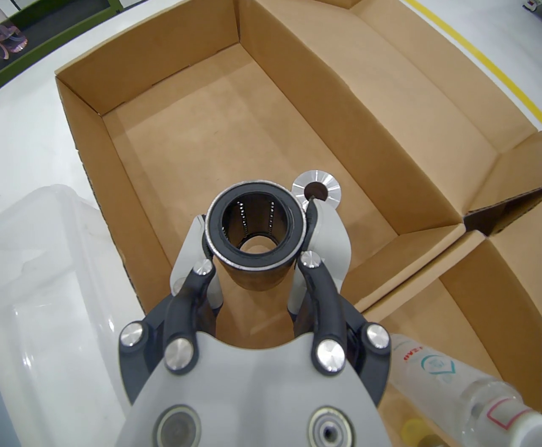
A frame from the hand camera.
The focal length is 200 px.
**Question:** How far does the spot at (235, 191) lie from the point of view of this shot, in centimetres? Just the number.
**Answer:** 11.0

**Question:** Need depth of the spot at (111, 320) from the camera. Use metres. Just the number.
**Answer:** 0.190

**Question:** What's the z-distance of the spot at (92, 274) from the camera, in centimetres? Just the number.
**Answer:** 10.7

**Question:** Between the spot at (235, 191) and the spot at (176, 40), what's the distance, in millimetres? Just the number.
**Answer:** 232

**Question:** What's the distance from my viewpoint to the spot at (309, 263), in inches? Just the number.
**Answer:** 3.4

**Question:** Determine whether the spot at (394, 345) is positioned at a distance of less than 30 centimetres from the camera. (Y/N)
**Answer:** Y

